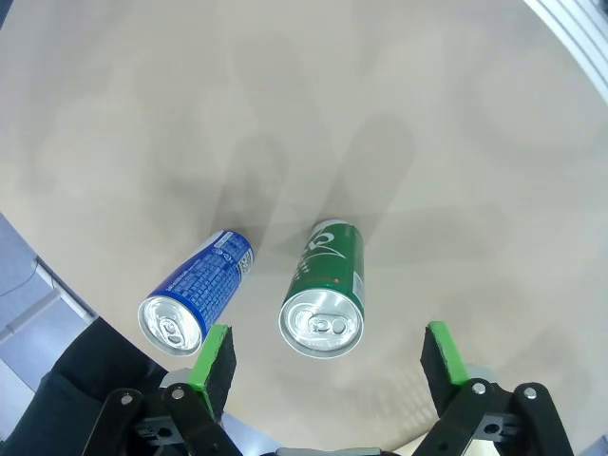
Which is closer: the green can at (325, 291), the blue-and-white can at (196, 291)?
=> The green can.
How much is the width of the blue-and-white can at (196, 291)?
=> 4.7 cm.
